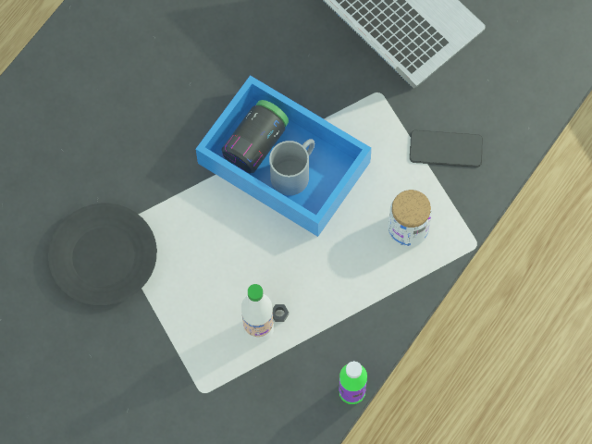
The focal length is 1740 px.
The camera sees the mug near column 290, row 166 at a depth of 3.62 metres.
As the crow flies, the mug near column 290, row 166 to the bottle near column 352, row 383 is 0.53 metres.
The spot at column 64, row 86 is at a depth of 3.70 metres.
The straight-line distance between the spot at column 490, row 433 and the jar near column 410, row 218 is 1.03 metres.
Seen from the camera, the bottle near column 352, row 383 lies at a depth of 3.32 metres.
